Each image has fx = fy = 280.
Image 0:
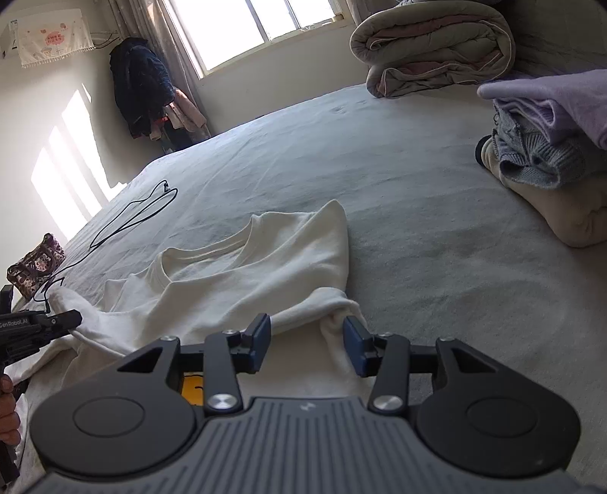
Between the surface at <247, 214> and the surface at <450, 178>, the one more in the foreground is the surface at <450, 178>.
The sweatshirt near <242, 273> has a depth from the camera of two hundred fifty millimetres.
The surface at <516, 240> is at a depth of one hundred sixty-nine millimetres.
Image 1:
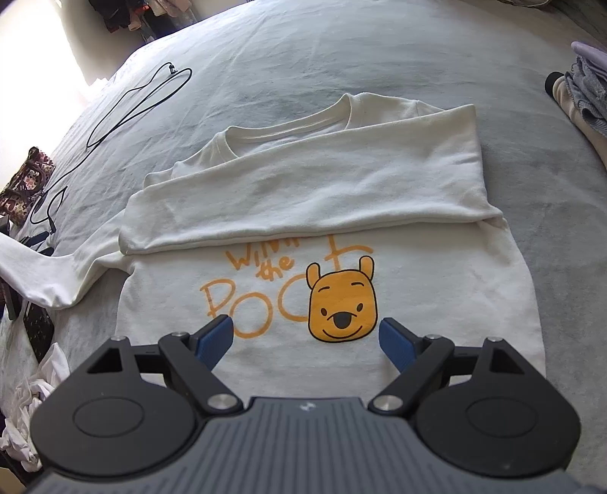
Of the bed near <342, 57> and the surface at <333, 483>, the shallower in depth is the surface at <333, 483>.
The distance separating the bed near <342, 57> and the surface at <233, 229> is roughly three hundred five millimetres.
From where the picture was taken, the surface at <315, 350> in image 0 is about one hundred sixty-four millimetres away.
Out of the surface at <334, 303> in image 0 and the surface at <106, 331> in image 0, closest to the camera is the surface at <334, 303> in image 0.
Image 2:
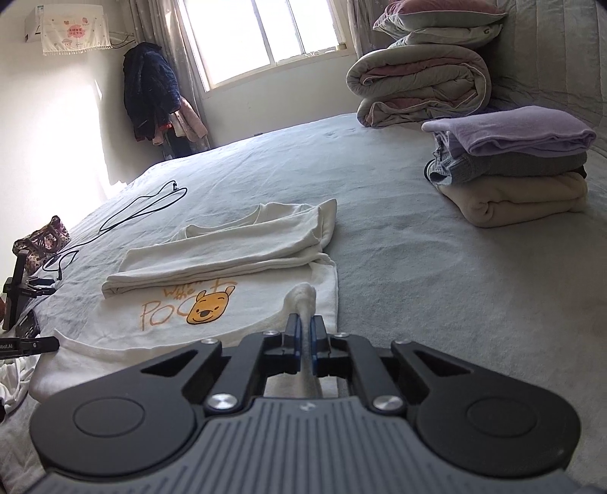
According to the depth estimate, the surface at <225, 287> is two hundred ninety-two millimetres from the camera.
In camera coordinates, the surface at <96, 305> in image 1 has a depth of two hundred fifty-four millimetres.
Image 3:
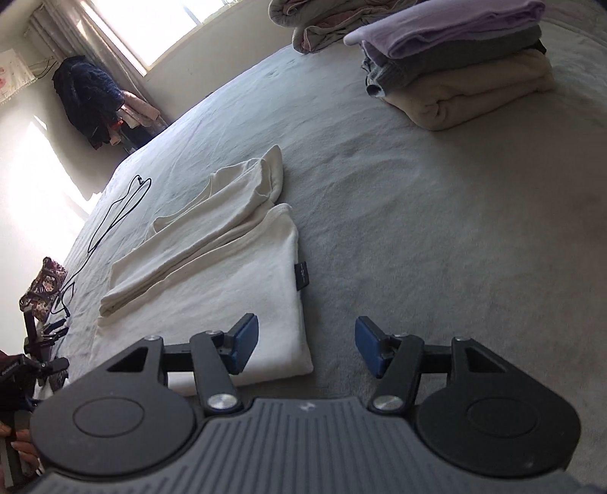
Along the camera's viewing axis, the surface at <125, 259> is four hundred one millimetres out.
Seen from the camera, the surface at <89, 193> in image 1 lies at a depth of three hundred ninety-one millimetres.
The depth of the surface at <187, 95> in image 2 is two thousand one hundred ninety-two millimetres.
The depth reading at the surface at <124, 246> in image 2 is five hundred thirty-five millimetres.
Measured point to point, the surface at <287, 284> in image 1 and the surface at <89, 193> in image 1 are four hundred forty-three millimetres apart.
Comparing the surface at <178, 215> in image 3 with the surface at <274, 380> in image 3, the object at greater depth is the surface at <178, 215> in image 3.
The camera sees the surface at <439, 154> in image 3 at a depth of two hundred seventeen millimetres.
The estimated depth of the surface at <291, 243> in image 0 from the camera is two hundred forty millimetres.
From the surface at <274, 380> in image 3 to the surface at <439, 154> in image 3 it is two hundred twenty millimetres.
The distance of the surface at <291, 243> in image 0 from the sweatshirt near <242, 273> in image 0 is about fifty-three millimetres.
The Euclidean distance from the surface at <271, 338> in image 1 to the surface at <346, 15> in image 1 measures six hundred thirty-two millimetres.
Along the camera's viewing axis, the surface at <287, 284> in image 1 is one hundred ninety-five millimetres out.
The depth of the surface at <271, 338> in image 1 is one hundred seventy-nine millimetres.
